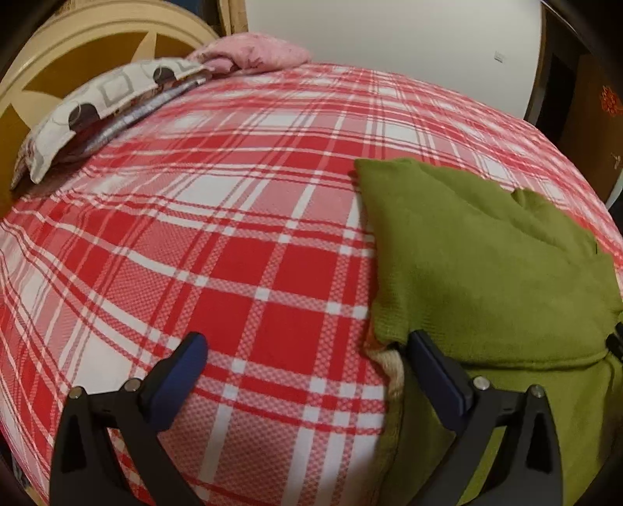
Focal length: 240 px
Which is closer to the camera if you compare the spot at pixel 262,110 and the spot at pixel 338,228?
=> the spot at pixel 338,228
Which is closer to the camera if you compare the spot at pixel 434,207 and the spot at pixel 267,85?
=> the spot at pixel 434,207
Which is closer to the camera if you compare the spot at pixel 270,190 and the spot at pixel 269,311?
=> the spot at pixel 269,311
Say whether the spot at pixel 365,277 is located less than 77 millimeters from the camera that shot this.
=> no
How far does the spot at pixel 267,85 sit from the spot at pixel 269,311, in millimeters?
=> around 545 millimeters
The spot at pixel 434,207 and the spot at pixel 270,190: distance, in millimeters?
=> around 124 millimeters
